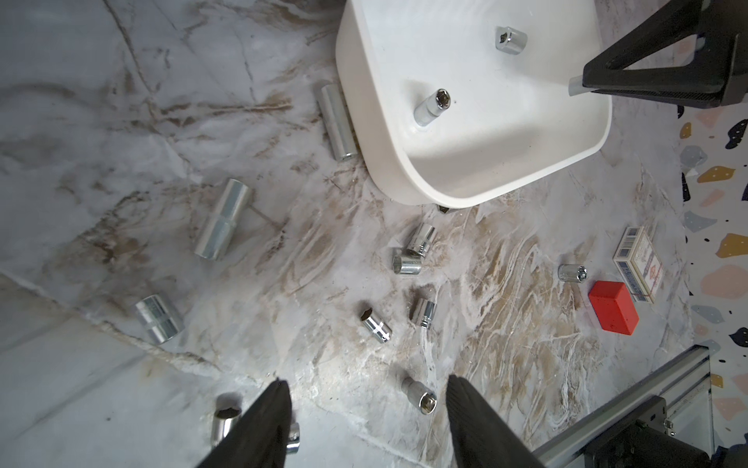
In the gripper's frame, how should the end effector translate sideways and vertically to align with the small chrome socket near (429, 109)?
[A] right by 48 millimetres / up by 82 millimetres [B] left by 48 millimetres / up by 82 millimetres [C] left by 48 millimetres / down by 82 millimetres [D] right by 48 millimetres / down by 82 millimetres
A

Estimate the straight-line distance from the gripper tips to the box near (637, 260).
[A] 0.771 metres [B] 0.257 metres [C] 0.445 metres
C

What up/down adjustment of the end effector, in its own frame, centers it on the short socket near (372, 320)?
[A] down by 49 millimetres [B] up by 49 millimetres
A

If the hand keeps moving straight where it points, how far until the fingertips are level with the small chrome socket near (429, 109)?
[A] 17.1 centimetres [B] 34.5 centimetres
A

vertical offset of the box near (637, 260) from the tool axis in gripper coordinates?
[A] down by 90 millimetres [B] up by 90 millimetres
A

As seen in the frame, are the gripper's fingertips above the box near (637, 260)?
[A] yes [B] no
B

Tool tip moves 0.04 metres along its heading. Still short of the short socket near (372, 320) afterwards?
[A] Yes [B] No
A

